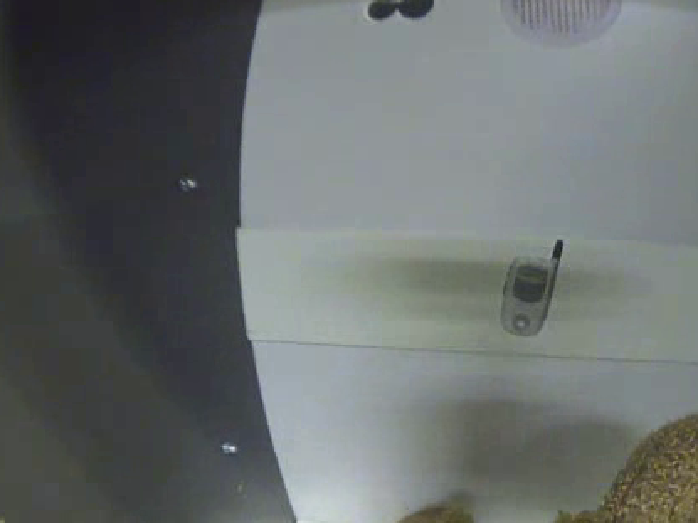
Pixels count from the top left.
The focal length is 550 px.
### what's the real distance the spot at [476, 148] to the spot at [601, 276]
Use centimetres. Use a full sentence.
Taking depth into account, the spot at [476, 148] and the spot at [601, 276] are 10.0 centimetres apart.

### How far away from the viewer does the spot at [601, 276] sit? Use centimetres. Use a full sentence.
The camera is separated from the spot at [601, 276] by 26.1 centimetres.

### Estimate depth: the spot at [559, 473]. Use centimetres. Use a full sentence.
Looking through the camera, the spot at [559, 473] is about 29.6 centimetres away.

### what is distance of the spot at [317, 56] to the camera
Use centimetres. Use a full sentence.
By my estimate, the spot at [317, 56] is 28.7 centimetres from the camera.

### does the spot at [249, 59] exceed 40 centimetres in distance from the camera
No.

